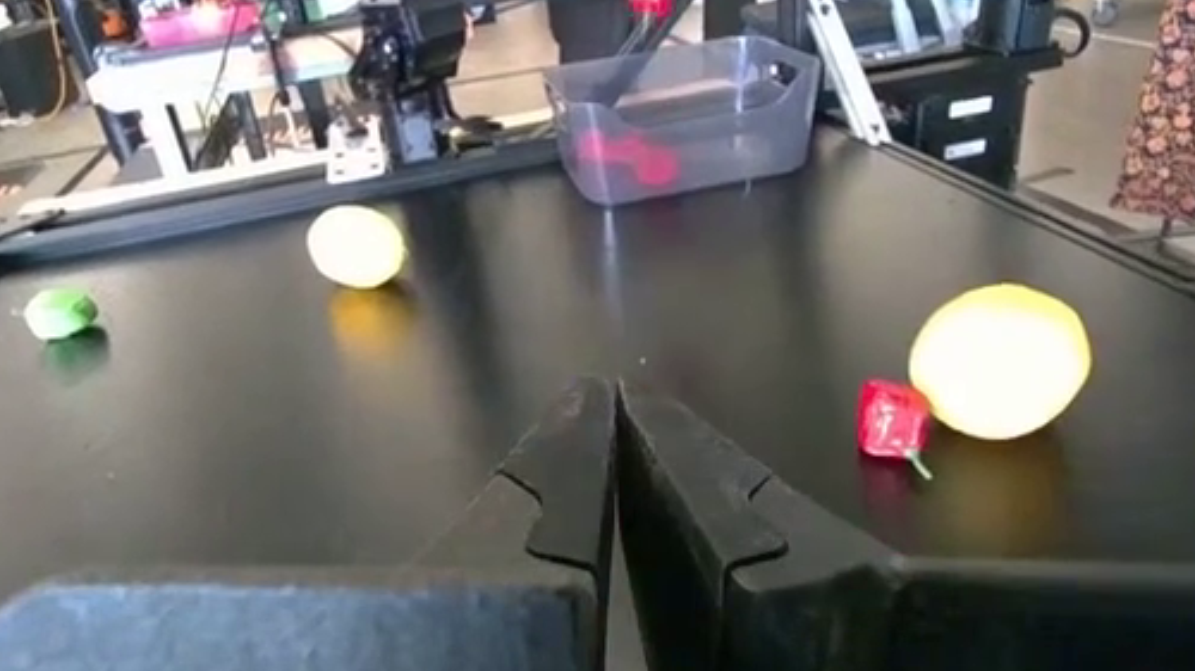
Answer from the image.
Query: If the robot grabbed at the view's centre and missed the small red pepper near (895, 407), on which side of the small red pepper near (895, 407) did that attempt land, left or right?
Result: left
Query: Pulling the yellow lemon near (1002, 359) to centre it in the picture: is the leading edge its left or right side?
Result: left
